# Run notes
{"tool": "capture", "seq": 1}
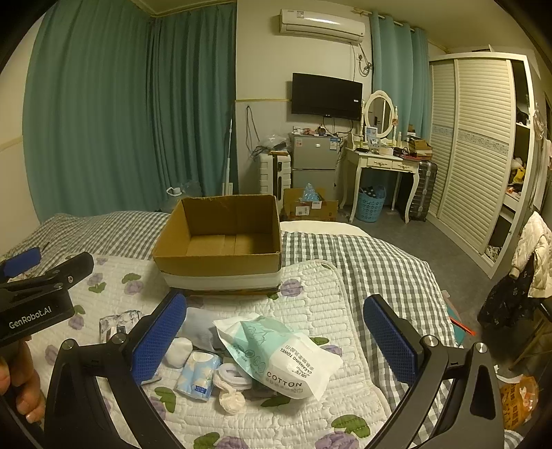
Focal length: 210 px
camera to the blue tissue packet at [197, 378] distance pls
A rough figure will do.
9 inches.
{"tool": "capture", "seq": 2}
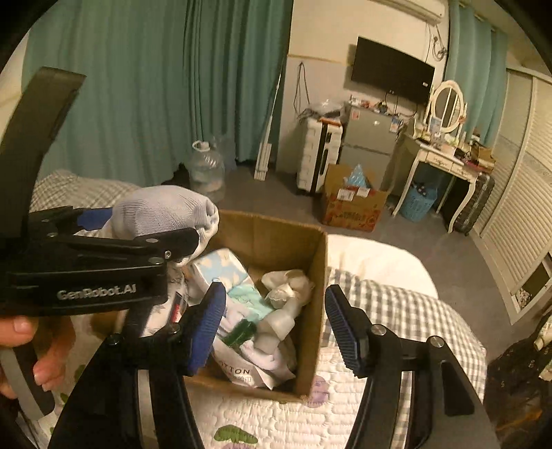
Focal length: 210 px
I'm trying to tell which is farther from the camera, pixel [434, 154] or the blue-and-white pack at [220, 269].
Pixel [434, 154].
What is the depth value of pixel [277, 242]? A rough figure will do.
10 inches.
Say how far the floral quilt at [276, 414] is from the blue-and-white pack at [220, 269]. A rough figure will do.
8 inches.
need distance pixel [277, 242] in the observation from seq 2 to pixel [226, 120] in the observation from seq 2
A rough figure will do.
79 inches.
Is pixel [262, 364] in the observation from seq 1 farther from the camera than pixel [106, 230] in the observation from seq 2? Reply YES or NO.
YES.
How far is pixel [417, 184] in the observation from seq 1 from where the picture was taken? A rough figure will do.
74 inches.
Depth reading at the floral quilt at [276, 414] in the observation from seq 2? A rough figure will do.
7 inches.
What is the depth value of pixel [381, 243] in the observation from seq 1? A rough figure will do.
20 inches.
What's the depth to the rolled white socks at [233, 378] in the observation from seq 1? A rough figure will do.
9 inches.
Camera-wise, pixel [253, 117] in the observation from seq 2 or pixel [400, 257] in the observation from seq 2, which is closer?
Pixel [400, 257] in the observation from seq 2.
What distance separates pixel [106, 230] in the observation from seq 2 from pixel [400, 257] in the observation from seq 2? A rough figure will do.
21 inches.
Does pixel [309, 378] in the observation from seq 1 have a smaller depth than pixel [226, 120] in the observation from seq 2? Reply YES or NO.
YES.
